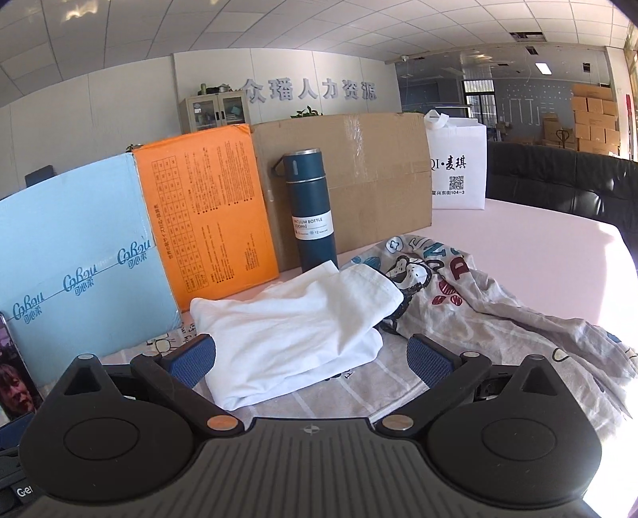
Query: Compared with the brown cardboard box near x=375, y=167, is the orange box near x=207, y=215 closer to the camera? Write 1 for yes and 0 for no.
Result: 1
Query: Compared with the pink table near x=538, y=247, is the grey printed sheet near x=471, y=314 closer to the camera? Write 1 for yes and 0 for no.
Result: 1
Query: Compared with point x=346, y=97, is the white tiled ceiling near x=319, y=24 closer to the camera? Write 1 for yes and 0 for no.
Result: 1
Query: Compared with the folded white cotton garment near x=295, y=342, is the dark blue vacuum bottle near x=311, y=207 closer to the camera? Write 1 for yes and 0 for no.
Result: 0
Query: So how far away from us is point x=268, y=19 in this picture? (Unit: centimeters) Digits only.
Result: 271.2
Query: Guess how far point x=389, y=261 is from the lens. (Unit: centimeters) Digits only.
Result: 49.6
